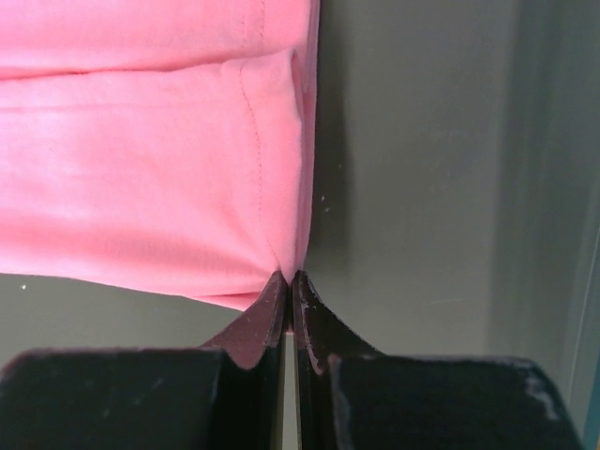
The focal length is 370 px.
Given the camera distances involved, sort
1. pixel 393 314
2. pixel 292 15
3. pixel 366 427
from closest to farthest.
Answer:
pixel 366 427
pixel 292 15
pixel 393 314

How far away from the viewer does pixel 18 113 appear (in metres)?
0.14

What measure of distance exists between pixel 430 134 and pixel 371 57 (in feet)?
0.12

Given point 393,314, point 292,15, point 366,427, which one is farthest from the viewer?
point 393,314

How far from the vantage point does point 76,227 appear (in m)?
0.16

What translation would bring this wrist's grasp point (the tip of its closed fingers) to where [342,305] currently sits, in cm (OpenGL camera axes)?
(2.4, -1.6, -2.5)

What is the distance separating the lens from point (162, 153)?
0.14m

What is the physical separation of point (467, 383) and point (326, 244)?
0.429 feet

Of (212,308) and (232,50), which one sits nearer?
(232,50)

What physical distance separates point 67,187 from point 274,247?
0.09m

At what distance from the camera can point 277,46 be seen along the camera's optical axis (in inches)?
4.96

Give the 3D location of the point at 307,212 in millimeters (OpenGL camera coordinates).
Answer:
(3, 6, -145)

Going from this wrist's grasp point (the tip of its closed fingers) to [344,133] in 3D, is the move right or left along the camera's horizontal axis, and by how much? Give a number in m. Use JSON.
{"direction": "right", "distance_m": 0.021}

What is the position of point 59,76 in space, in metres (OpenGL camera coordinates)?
(-0.091, 0.058, -0.138)

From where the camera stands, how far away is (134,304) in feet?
0.62

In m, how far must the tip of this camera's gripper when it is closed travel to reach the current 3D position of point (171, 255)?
0.05

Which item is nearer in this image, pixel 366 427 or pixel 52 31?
pixel 366 427

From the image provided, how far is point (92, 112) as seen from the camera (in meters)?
0.14

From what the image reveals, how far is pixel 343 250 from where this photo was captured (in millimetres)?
163

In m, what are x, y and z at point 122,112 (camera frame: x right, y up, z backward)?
(-0.067, 0.044, -0.138)

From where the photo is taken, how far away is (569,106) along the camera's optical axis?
13.0 centimetres

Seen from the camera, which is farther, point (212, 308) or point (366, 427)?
point (212, 308)

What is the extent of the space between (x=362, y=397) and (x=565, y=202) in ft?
0.50

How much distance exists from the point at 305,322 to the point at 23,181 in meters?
0.14

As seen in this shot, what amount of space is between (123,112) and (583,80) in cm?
16.7

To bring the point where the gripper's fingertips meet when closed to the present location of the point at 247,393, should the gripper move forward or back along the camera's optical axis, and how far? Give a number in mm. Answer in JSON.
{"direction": "back", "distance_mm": 105}

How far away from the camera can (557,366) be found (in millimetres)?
171
